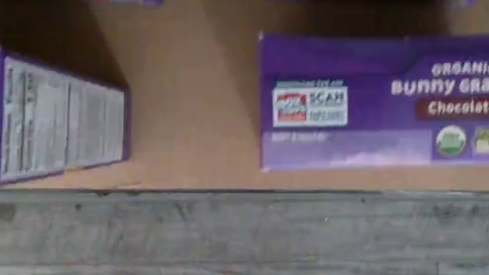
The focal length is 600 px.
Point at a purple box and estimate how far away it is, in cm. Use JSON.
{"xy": [30, 120], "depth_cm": 22.6}
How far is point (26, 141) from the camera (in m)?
0.222
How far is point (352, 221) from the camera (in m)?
0.470
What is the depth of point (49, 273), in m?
0.461
